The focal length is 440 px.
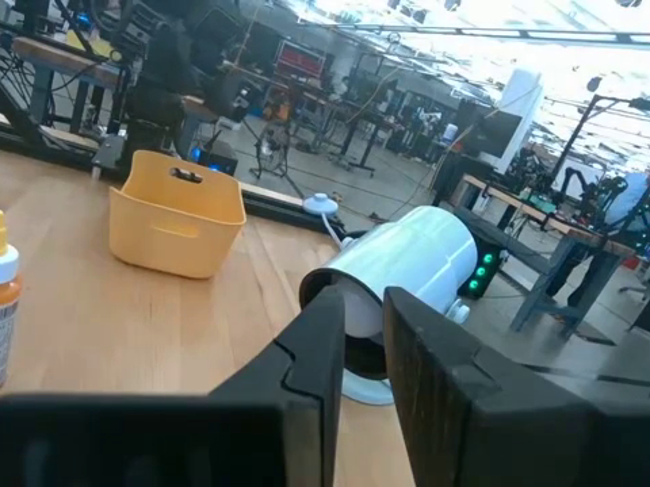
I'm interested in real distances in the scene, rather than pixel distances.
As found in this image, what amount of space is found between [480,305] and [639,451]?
329.2 centimetres

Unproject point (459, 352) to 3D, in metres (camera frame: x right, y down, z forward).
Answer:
(0.022, 0.018, 0.073)

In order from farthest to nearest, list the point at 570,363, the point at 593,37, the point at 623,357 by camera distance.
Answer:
the point at 593,37
the point at 623,357
the point at 570,363

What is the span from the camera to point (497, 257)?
315.1 cm

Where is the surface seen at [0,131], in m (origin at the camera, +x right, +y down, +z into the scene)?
(-0.452, -0.156, 0.599)

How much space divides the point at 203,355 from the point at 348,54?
4.417 metres

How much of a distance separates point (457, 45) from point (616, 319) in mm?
3014

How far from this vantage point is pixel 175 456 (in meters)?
0.035

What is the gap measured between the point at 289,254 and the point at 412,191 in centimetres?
376.0

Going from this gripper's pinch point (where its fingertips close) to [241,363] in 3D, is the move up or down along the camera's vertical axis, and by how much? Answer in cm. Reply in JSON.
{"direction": "down", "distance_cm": 8.5}

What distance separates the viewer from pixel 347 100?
4.421 m

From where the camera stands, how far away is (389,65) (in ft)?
14.319

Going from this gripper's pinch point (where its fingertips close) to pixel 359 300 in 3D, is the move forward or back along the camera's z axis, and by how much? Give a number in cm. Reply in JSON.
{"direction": "forward", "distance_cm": 24.6}

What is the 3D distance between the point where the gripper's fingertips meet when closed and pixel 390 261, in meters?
0.258

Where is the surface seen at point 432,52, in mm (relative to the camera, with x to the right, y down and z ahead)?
(1054, -1878, 4326)

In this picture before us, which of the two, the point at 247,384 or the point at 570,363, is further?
the point at 570,363

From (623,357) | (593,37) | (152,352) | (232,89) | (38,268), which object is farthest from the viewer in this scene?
(593,37)

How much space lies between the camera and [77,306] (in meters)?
0.364

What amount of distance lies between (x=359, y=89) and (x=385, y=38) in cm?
53.7

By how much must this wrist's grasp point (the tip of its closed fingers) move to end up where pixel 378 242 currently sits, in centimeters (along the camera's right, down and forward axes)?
(3.8, -1.9, 27.4)

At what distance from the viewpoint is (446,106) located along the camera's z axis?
174.60 inches

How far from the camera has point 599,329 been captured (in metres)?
3.671

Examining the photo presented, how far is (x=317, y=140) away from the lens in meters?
4.490

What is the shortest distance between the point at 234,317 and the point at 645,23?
4.898m

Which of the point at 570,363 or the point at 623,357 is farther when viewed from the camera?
the point at 623,357

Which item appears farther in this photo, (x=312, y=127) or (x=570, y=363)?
(x=312, y=127)

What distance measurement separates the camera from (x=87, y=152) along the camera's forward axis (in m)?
0.659
